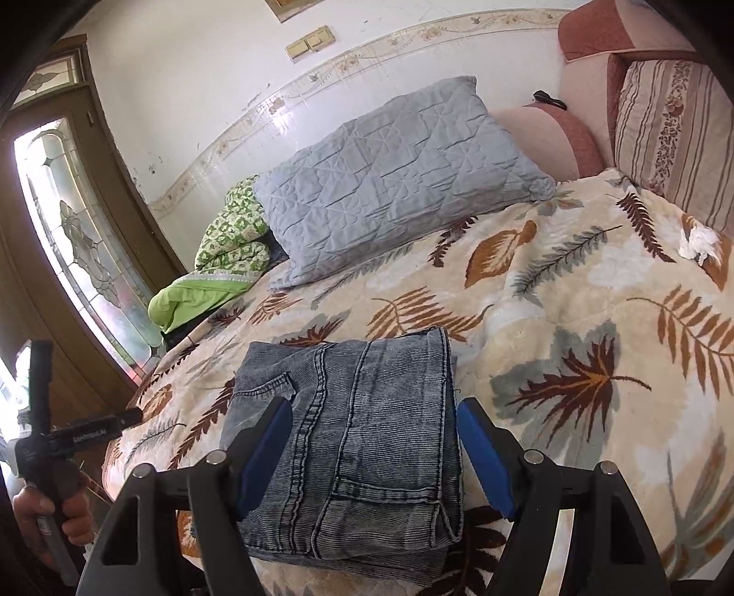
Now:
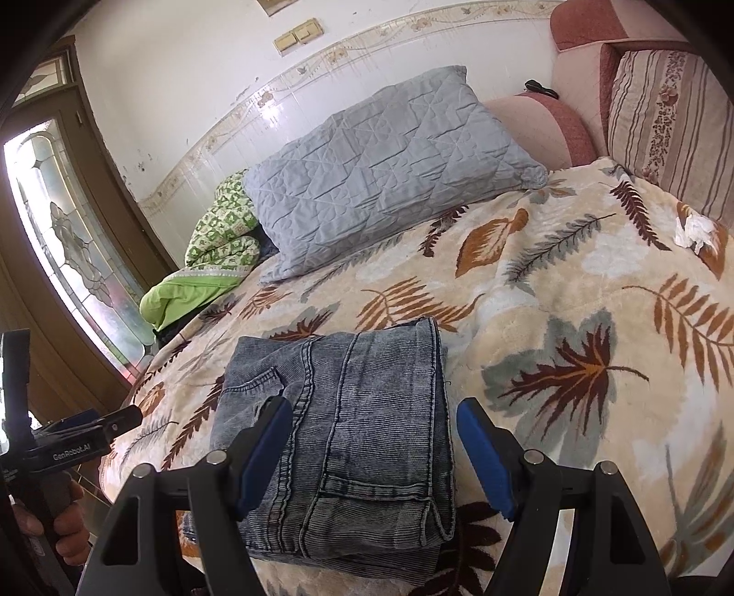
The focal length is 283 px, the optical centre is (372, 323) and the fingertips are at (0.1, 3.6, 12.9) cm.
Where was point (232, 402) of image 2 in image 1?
[243, 406]
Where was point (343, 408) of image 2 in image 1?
[355, 413]
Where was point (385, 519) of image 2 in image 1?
[396, 521]
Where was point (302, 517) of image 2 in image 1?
[314, 519]
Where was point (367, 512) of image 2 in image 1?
[378, 514]
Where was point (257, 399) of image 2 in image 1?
[268, 403]
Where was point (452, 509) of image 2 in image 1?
[460, 512]
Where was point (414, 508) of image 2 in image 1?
[424, 511]
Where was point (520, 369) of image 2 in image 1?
[527, 379]
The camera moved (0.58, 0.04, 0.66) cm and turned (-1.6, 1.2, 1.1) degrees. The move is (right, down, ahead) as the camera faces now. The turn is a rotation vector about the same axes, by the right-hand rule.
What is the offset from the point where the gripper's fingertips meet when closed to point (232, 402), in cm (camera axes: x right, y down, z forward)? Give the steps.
Match in image 1: (243, 406)
Lens distortion: too large to triangulate
Depth by eye ≈ 26.9 cm
Right of the camera ≈ -15.1 cm
Down from the camera ≈ 8.5 cm
From the fingertips = (right, down, depth) − fingertips = (-15.1, 8.5, 26.9) − (0.1, 3.6, 12.9) = (-15.2, 4.9, 14.0) cm
Would the fingertips close on that exact spot? no
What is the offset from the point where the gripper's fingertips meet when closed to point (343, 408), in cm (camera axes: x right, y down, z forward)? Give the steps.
Match in image 1: (355, 413)
Lens distortion: small
Corrected for the turn = (355, 413) rotated by (1.6, -1.2, -1.1) degrees = (351, 405)
Parallax in x = 351 − 343 = 8 px, too small to triangulate
Depth by eye ≈ 19.7 cm
Right of the camera ≈ -2.1 cm
Down from the camera ≈ 6.1 cm
From the fingertips = (right, down, depth) − fingertips = (-2.1, 6.1, 19.7) − (0.1, 3.6, 12.9) = (-2.2, 2.5, 6.8) cm
Would the fingertips close on that exact spot? no
